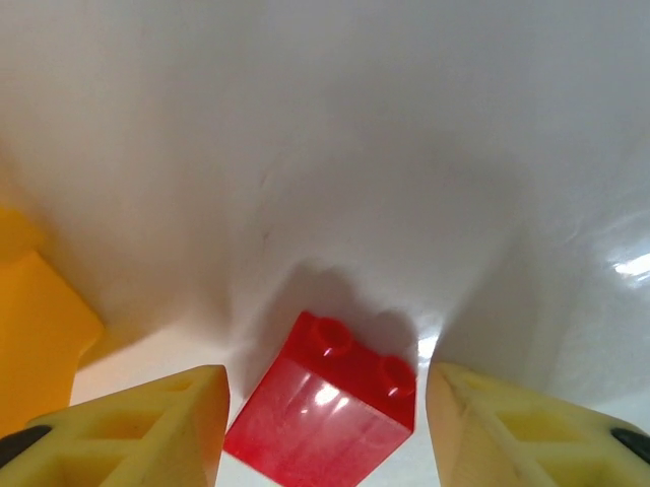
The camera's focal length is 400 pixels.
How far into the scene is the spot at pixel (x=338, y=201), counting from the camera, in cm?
7.9 centimeters
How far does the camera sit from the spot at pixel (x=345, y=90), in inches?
2.8 inches
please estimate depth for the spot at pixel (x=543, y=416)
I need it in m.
0.070 meters
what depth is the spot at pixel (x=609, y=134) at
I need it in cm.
6.4 centimeters
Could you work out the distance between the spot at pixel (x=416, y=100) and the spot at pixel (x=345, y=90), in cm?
1.3 centimeters
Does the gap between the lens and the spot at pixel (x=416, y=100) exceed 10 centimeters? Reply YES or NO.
NO
